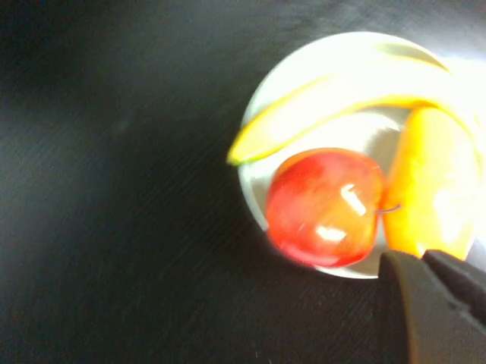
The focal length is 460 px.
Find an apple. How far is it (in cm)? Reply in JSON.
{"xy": [326, 207], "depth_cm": 27.5}
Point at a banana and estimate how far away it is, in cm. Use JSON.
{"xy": [326, 106], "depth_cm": 34.8}
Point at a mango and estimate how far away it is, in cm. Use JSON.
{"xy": [429, 190], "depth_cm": 29.9}
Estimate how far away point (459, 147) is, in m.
0.315
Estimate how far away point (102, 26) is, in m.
0.393
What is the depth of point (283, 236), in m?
0.289
